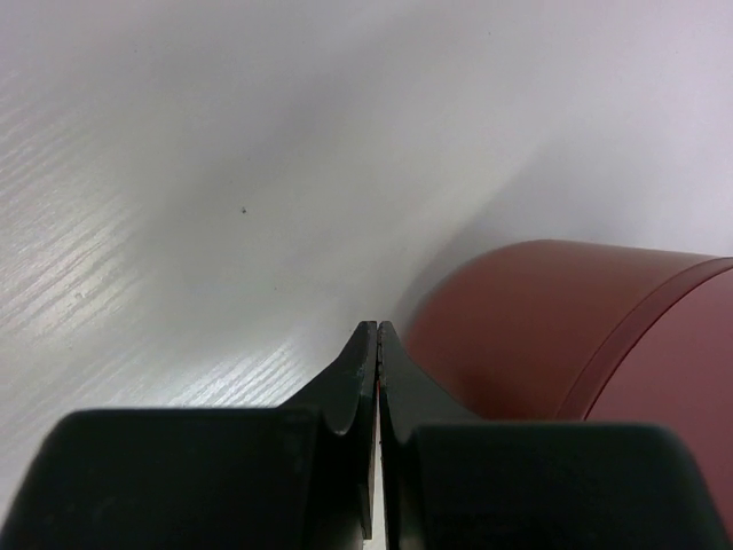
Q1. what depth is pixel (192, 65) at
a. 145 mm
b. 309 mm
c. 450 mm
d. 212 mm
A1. a

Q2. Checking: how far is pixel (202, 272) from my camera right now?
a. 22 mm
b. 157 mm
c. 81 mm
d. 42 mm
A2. b

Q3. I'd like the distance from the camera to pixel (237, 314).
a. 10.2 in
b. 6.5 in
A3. b

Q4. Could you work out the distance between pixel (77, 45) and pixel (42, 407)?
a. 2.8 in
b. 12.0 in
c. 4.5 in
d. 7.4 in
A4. c

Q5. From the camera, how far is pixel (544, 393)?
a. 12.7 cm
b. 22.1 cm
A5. a

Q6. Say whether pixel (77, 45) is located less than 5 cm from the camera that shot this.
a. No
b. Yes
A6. a

